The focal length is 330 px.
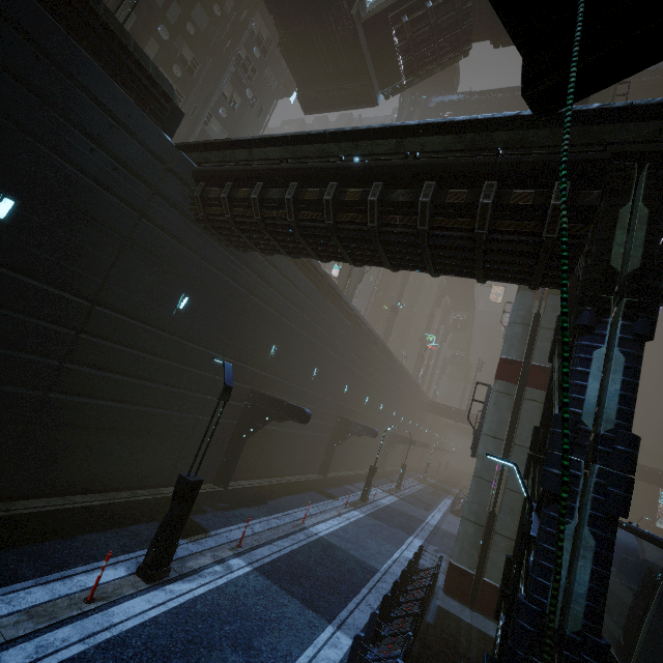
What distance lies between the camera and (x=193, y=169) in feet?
39.1

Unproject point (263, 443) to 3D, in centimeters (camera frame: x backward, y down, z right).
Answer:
(-1984, 673, -406)

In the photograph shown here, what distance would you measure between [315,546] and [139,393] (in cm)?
920

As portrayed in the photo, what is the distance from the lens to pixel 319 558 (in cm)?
1257

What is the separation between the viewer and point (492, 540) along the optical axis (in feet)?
43.7

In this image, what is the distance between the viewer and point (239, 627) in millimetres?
7781

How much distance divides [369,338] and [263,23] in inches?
1040

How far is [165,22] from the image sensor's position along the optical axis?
19.2 metres

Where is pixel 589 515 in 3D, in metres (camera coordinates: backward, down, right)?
(-5.20, 2.89, 4.06)

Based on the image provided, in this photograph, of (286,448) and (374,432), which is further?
(374,432)

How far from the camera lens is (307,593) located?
33.1ft

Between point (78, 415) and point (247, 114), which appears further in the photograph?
point (247, 114)

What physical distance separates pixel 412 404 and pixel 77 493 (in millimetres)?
46958

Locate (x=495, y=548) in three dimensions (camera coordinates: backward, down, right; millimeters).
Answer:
(-13203, 8644, 6540)

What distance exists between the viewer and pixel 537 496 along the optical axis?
7.04 metres

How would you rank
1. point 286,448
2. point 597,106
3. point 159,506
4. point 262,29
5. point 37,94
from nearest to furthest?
1. point 597,106
2. point 37,94
3. point 159,506
4. point 286,448
5. point 262,29

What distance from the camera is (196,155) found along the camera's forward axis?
38.8ft

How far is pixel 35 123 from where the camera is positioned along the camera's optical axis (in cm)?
815

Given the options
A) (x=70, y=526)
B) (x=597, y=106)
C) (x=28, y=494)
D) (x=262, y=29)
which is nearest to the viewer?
(x=597, y=106)

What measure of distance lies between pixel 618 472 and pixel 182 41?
30668 millimetres

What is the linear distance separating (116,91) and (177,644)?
1382 centimetres

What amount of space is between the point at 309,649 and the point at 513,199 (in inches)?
445

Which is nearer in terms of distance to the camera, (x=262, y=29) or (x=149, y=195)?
(x=149, y=195)
